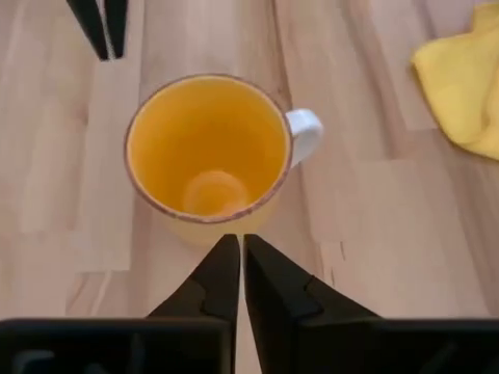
Side of the yellow cloth at pixel (481, 68) the gripper is on (as seen in the image): left
For the mug to get to the yellow cloth at pixel (481, 68), it must be dragged across the image to the right.
